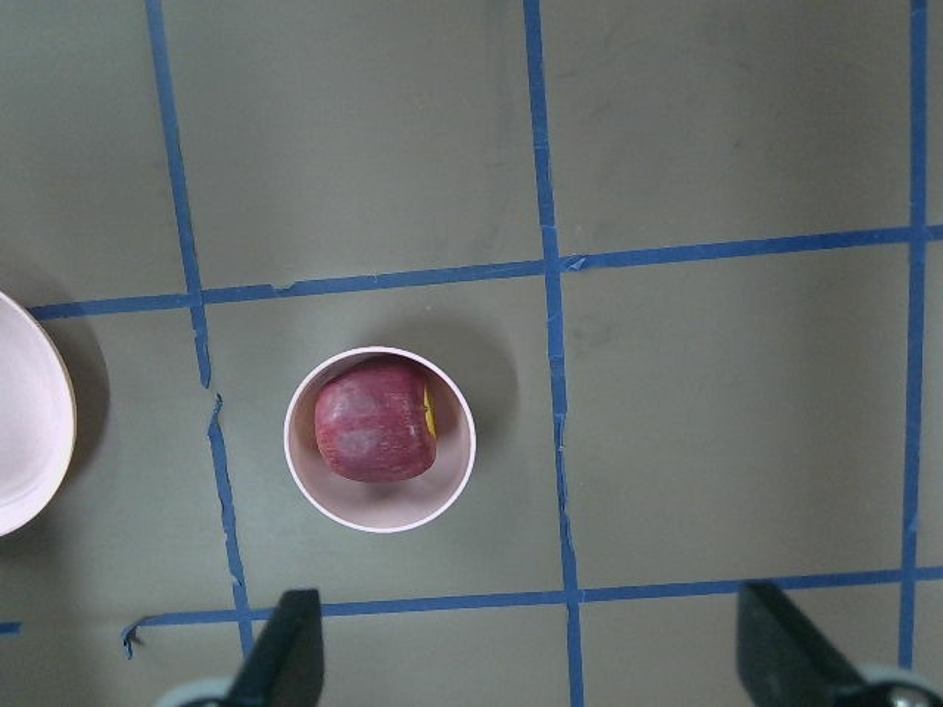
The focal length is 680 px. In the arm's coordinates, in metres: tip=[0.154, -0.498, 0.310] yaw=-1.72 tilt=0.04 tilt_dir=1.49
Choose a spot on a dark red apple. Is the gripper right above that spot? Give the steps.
Dark red apple: at (374, 427)
Where the gripper would land: (515, 390)
Gap right in the image ≈ -0.083 m
Gap up in the image ≈ -0.008 m
Image right, in the arm's axes = (cos(yaw), sin(yaw)) = (cos(-1.72), sin(-1.72)) = (-0.149, -0.989)
Image up, in the arm's axes = (-sin(yaw), cos(yaw)) = (0.989, -0.149)
Move = gap right × image right + gap up × image up = -0.083 × (-0.149, -0.989) + (-0.008) × (0.989, -0.149) = (0.004, 0.083) m
Target = tip + move = (0.154, -0.498) + (0.004, 0.083) = (0.158, -0.415) m
Distance to move = √(0.004² + 0.083²) = 0.083 m
Lined up (within 0.02 m)? 0.083 ≥ 0.02, so no
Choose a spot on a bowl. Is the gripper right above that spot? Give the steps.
Bowl: at (394, 507)
Where the gripper would land: (515, 390)
Gap right in the image ≈ -0.081 m
Gap up in the image ≈ -0.071 m
Image right, in the arm's axes = (cos(yaw), sin(yaw)) = (cos(-1.72), sin(-1.72)) = (-0.149, -0.989)
Image up, in the arm's axes = (-sin(yaw), cos(yaw)) = (0.989, -0.149)
Move = gap right × image right + gap up × image up = -0.081 × (-0.149, -0.989) + (-0.071) × (0.989, -0.149) = (-0.058, 0.091) m
Target = tip + move = (0.154, -0.498) + (-0.058, 0.091) = (0.096, -0.407) m
Distance to move = √((-0.058)² + 0.091²) = 0.108 m
Lined up (within 0.02 m)? 0.108 ≥ 0.02, so no
